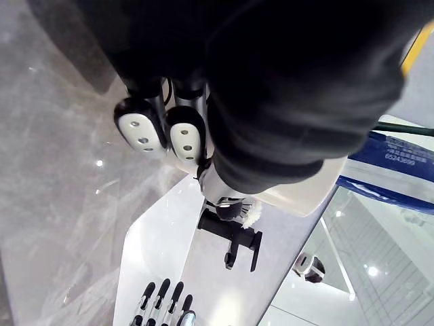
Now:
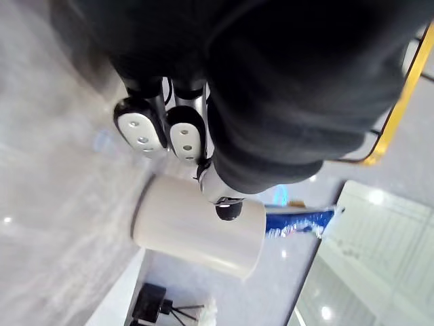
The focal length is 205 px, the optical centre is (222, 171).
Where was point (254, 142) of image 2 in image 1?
on the gripper
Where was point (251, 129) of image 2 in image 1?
on the gripper
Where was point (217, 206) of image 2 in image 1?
on the gripper
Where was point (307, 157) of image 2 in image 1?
on the gripper
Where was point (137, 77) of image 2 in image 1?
on the gripper
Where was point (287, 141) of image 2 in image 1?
on the gripper
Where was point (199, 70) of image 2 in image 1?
on the gripper
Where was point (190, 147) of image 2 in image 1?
on the gripper
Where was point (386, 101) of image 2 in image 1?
on the gripper
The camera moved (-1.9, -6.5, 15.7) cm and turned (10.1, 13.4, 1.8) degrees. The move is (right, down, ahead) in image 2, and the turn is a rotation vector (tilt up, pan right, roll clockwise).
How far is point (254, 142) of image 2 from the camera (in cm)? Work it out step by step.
In image 1: it moves with the camera, so can't triangulate
Depth ~ 6.4 cm
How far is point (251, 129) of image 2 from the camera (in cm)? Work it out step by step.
In image 1: it moves with the camera, so can't triangulate
Depth ~ 6.1 cm
